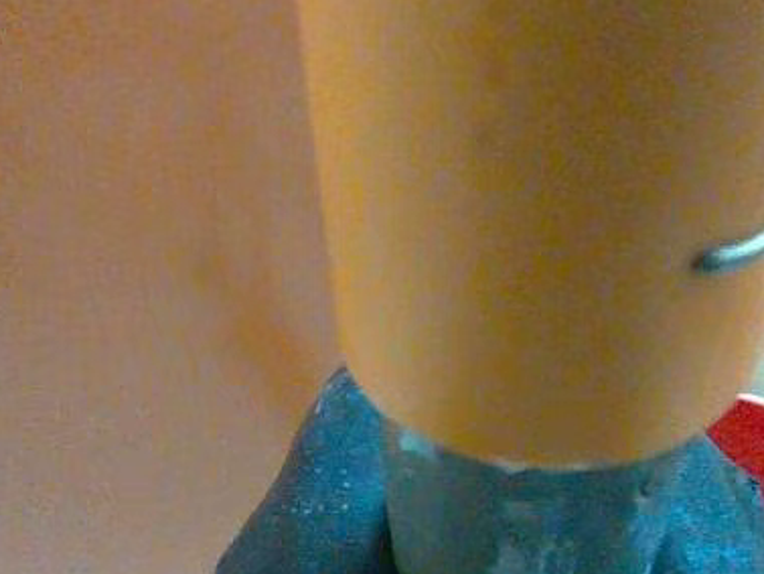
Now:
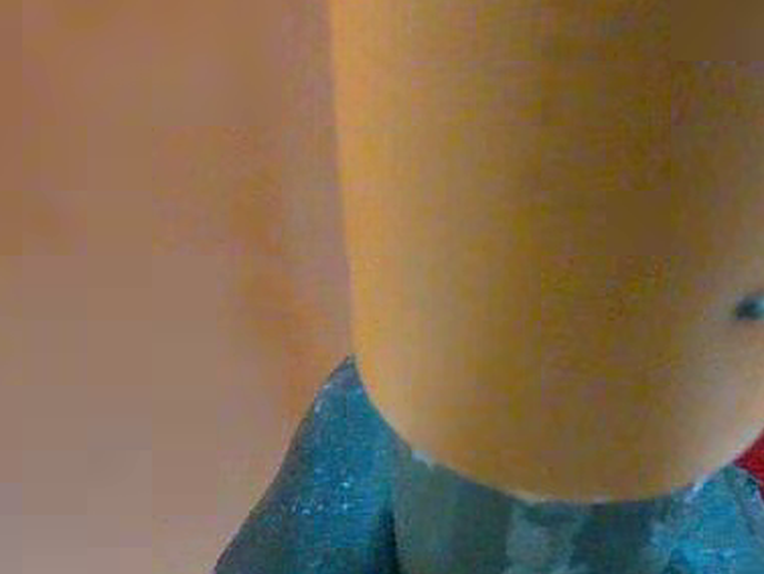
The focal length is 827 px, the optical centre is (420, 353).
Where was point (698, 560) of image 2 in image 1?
on the gripper
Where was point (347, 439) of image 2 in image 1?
on the gripper
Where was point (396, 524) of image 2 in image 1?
on the gripper
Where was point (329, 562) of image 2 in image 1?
on the gripper
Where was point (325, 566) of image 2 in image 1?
on the gripper
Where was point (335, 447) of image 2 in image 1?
on the gripper
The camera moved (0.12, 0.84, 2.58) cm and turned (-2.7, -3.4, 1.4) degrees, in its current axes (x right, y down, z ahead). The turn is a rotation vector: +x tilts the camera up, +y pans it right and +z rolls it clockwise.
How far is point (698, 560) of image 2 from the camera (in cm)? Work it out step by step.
Match in image 1: it moves with the camera, so can't triangulate
Estimated depth ≈ 6.2 cm
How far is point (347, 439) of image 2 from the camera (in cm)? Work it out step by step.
Match in image 1: it moves with the camera, so can't triangulate
Estimated depth ≈ 7.0 cm
